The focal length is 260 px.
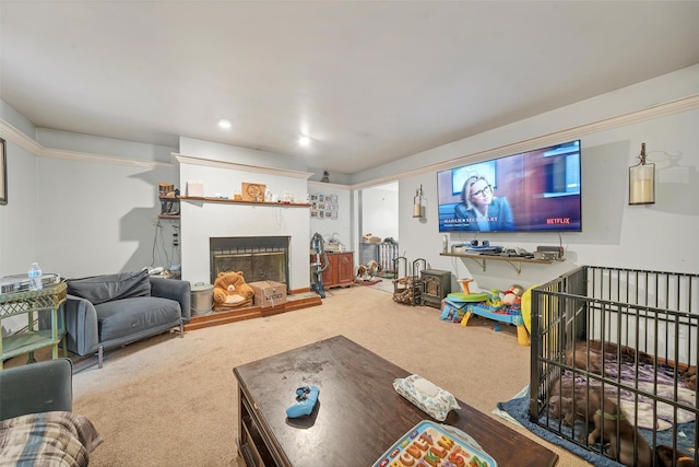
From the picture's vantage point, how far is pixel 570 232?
115 inches

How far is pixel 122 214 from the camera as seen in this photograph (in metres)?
3.90

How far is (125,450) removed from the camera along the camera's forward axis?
1481 millimetres

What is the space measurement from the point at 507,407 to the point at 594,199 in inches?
94.7

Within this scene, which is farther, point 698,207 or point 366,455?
point 698,207

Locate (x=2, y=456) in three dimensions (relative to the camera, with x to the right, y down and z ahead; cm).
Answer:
(-123, 79, 92)

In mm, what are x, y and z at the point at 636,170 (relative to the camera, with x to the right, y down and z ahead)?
(2672, -590, 2432)

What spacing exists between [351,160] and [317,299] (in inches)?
107

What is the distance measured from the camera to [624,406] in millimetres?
1661

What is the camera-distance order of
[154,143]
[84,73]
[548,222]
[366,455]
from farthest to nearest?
[154,143] > [548,222] > [84,73] > [366,455]

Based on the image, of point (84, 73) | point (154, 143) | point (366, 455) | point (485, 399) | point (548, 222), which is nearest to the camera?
point (366, 455)

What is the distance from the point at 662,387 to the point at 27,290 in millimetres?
4879

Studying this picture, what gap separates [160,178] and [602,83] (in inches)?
226

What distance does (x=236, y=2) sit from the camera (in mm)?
1580

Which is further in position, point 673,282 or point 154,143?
point 154,143

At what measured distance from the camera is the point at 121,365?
2398 millimetres

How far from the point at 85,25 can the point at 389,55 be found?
6.92 ft

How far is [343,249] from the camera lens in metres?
5.79

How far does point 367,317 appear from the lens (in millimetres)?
3654

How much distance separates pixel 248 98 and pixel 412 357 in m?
3.10

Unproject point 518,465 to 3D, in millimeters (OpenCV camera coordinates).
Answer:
(564, 774, 873)

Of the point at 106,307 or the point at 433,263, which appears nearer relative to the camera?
the point at 106,307

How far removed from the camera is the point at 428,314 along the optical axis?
3.81 meters
